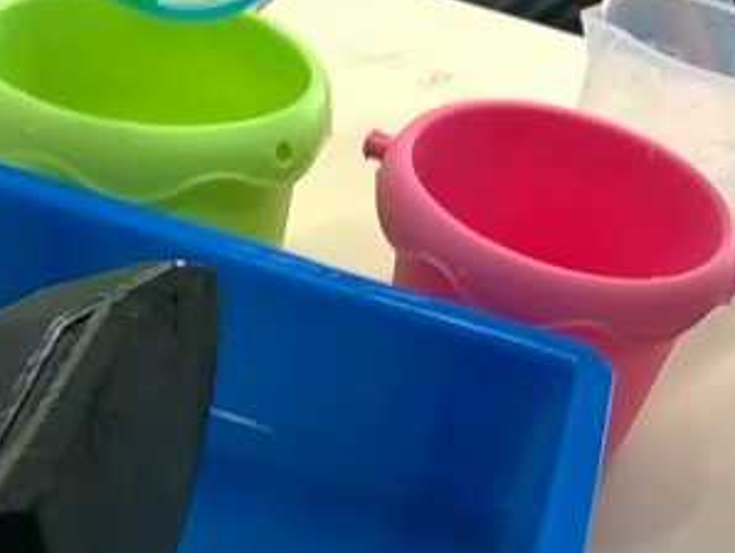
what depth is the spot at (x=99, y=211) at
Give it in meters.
0.263 meters
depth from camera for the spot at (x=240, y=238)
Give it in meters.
0.261 meters
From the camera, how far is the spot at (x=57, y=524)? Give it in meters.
0.063 meters
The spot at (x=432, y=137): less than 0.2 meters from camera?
no
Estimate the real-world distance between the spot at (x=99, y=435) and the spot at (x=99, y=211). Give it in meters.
0.202 meters
